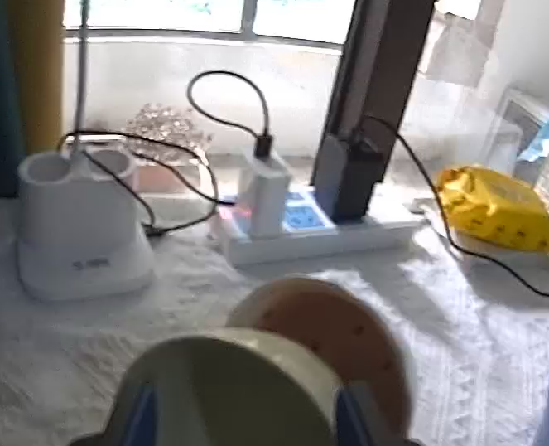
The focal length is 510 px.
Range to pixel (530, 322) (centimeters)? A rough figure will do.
About 42 centimeters
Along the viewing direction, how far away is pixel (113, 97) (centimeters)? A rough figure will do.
About 177 centimeters
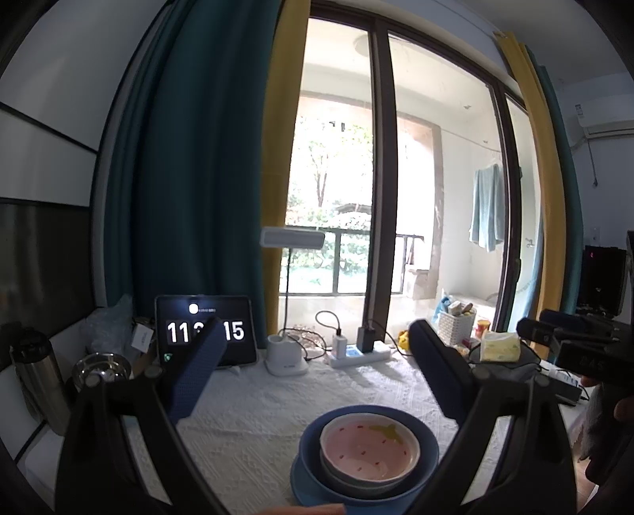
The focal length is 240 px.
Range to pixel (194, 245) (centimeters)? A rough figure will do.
About 55 centimeters
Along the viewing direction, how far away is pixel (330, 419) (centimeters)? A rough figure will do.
About 26 centimeters
